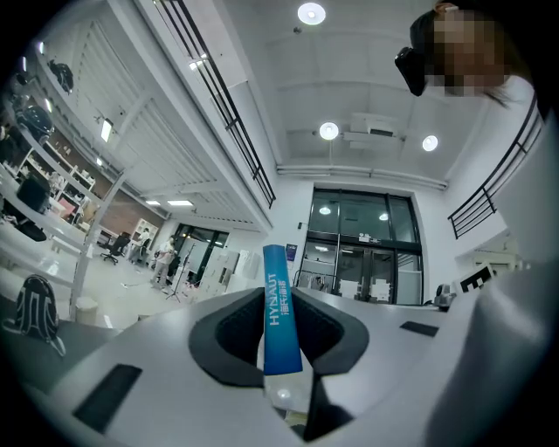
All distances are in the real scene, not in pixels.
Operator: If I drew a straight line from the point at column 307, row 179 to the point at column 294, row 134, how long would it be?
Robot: distance from the point at column 307, row 179 to the point at column 294, row 134 is roughly 1.59 m
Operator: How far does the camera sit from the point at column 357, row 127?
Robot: The point at column 357, row 127 appears at a camera distance of 2.78 m.
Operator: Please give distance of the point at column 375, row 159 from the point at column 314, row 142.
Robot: The real-world distance between the point at column 375, row 159 and the point at column 314, row 142 is approximately 2.23 m.
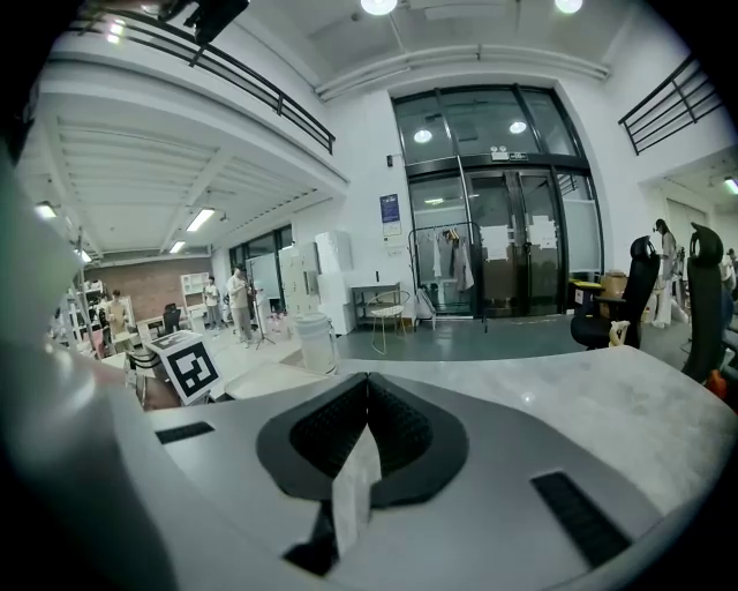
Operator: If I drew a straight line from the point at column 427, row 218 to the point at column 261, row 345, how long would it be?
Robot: distance from the point at column 427, row 218 to the point at column 261, row 345 is roughly 3.69 m
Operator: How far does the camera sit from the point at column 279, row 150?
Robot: The point at column 279, row 150 appears at a camera distance of 1.43 m.
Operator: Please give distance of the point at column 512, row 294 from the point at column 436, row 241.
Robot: The real-world distance between the point at column 512, row 294 and the point at column 436, row 241 is approximately 1.57 m.
